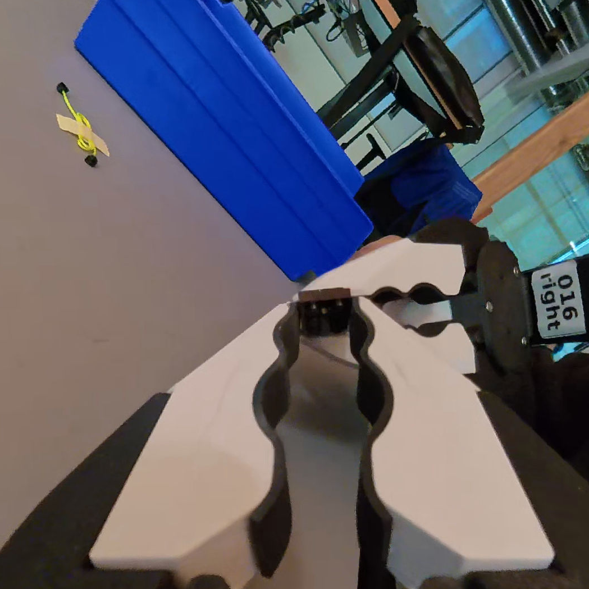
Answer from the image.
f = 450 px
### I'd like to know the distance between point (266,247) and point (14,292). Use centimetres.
27.7

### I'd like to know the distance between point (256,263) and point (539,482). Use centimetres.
37.2

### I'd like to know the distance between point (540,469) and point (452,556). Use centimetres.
2.5

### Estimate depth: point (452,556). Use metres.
0.058

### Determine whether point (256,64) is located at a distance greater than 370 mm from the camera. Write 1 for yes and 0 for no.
1

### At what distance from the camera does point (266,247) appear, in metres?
0.461

